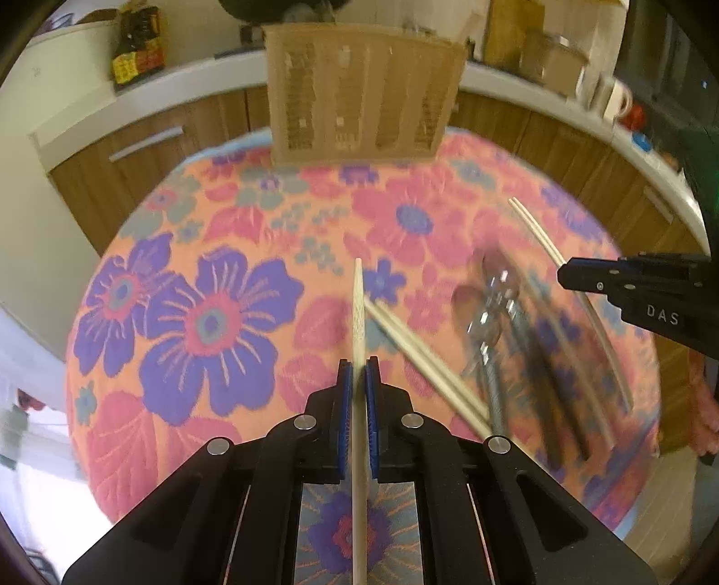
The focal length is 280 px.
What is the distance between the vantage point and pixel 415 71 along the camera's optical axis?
0.19m

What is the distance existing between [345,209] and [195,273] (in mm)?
129

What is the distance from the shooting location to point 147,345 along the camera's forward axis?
0.14 m

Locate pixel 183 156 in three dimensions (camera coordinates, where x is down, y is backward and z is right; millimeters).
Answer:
(-228, -355, -291)

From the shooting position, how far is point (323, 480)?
0.06 metres

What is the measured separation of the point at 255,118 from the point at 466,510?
0.48 meters

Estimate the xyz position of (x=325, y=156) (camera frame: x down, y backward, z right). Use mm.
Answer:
(-136, -255, -34)

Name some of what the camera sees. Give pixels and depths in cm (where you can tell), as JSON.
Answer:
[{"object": "round table", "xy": [188, 316], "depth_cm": 15.6}, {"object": "beige lattice basket", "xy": [365, 89], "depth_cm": 20.1}, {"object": "white counter", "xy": [147, 107]}, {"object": "single pale chopstick", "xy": [359, 312], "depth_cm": 15.7}, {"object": "mug", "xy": [616, 96]}]

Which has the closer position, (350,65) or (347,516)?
(347,516)

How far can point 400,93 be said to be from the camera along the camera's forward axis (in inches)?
8.27

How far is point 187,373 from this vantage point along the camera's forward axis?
0.446 ft

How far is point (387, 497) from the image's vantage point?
112 millimetres

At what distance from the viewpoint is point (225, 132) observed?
0.35 metres

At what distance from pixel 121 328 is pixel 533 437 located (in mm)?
286

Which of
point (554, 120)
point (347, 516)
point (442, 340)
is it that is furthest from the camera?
point (554, 120)

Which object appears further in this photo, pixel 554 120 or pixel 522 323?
pixel 554 120

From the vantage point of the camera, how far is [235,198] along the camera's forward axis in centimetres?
22.5

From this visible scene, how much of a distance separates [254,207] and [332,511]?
8.88 inches
